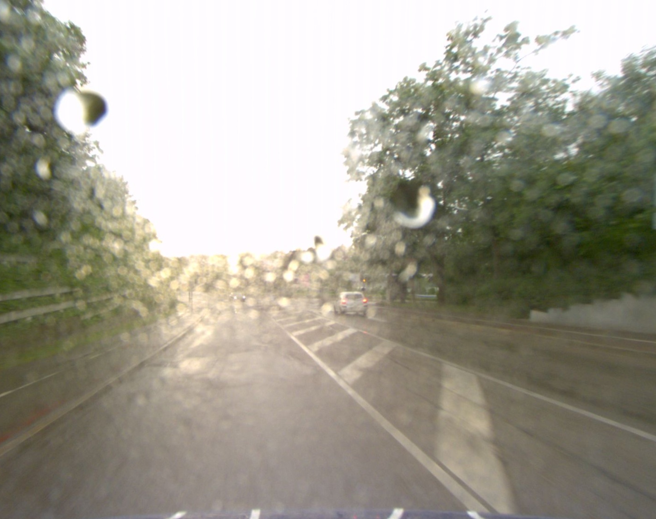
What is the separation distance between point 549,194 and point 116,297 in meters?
19.1

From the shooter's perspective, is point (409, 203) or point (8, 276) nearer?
point (8, 276)

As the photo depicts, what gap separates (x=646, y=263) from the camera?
42.6 ft

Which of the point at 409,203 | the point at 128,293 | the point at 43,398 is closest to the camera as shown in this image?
the point at 43,398

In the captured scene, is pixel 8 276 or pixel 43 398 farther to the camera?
pixel 8 276

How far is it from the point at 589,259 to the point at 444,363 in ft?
19.8

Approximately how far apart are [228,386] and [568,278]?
13.6m

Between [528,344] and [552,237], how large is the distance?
15.5ft

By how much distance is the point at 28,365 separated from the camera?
8.79 meters

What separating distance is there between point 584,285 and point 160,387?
13753 millimetres

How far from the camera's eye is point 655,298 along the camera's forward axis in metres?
12.7

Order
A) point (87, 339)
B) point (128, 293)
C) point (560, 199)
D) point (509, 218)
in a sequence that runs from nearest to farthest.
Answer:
point (87, 339) < point (560, 199) < point (509, 218) < point (128, 293)

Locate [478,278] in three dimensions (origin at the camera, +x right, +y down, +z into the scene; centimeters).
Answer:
(935, 136, 2961)

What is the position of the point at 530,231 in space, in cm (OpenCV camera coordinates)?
(703, -90, 1690)

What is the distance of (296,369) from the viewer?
9065 mm

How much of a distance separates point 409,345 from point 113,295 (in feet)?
48.9

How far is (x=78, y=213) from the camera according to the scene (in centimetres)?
1851

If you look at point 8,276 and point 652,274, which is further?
point 652,274

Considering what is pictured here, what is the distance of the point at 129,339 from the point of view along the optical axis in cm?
1456

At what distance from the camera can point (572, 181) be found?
1452 cm

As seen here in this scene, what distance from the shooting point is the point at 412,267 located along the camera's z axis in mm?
43482

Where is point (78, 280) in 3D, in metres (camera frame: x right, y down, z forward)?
(-10.37, 0.83, 15.90)

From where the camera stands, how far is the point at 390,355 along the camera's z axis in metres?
11.0
